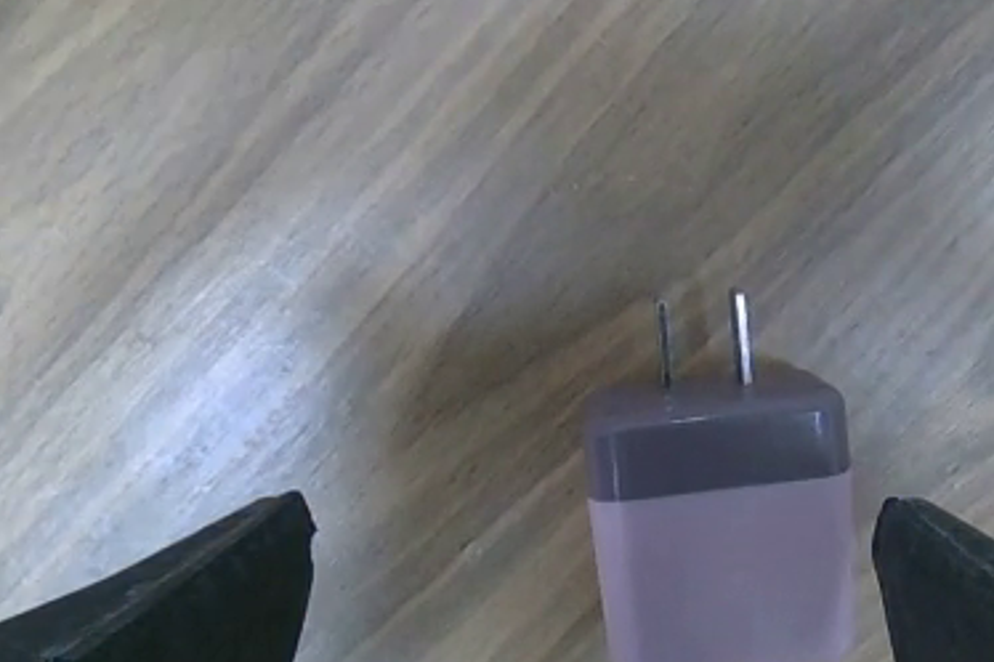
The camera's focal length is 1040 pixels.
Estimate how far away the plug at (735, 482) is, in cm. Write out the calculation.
True size ≈ 4.0 cm
Edge pixels: (591, 497), (850, 471)
Size in the image = √((850 - 591)² + (497 - 471)²) = 260 px
Distance = focal length · true size / size in the image = 1040 · 4.0 / 260 = 16.0 cm
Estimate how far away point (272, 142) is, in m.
0.170
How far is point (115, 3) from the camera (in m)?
0.164
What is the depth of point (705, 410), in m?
0.158
